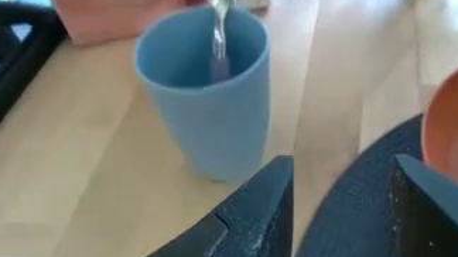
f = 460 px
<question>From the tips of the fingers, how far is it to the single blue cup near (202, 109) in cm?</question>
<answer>Close to 15.3 cm.</answer>
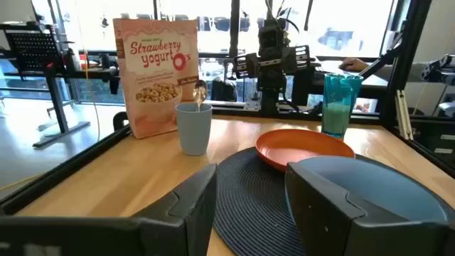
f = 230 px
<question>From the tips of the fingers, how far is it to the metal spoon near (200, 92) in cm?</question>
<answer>Close to 41.6 cm.</answer>
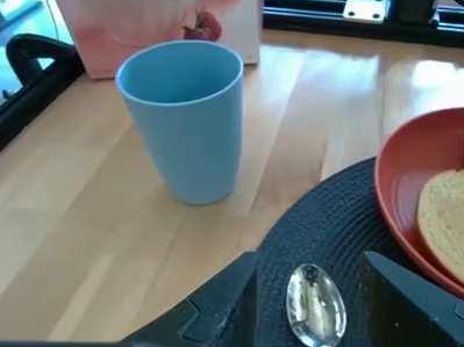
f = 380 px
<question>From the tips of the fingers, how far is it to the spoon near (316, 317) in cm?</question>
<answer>Close to 11.5 cm.</answer>
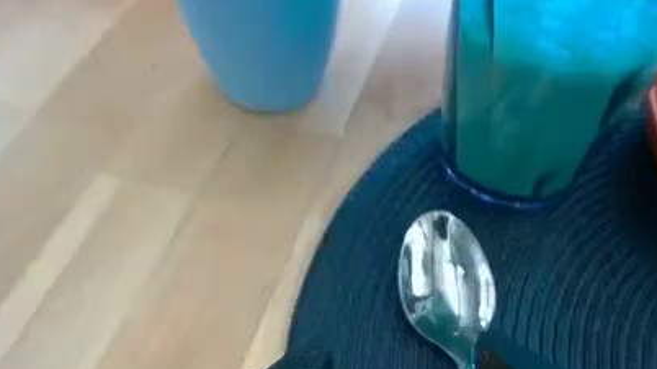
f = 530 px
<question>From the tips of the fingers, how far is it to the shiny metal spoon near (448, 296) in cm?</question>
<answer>Close to 8.2 cm.</answer>
